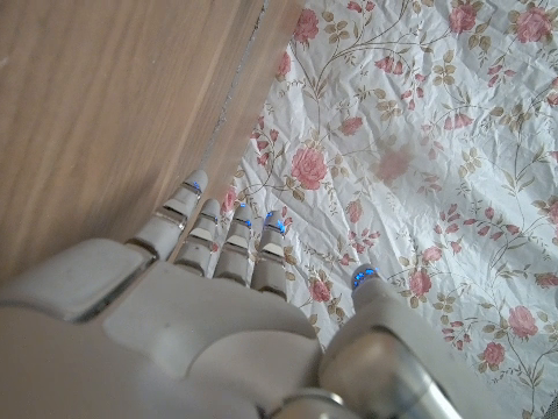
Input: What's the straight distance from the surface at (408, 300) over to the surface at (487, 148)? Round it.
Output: 33 cm.
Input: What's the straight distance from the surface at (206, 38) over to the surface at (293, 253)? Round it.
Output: 44 cm.
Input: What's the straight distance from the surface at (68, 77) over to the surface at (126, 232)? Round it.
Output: 11 cm.
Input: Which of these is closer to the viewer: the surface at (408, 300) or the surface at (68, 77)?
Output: The surface at (68, 77).
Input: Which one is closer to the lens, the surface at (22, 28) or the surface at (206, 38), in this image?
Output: The surface at (22, 28).
